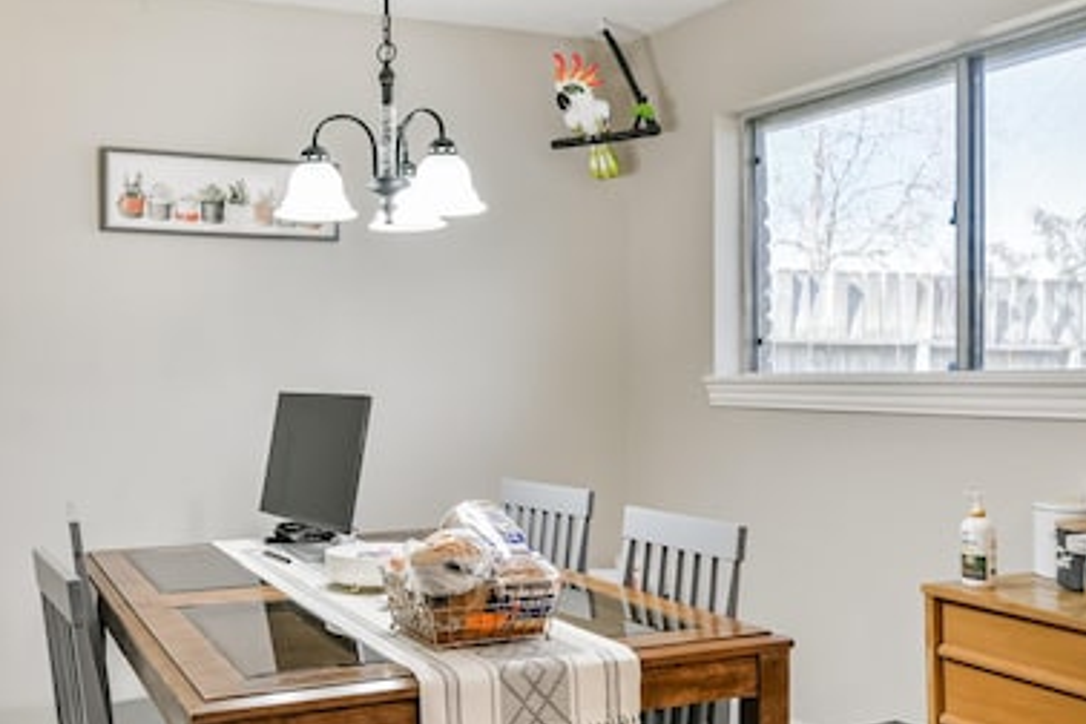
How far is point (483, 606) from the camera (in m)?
1.974
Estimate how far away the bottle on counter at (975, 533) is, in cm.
263.5
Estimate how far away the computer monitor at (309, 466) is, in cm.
294.9
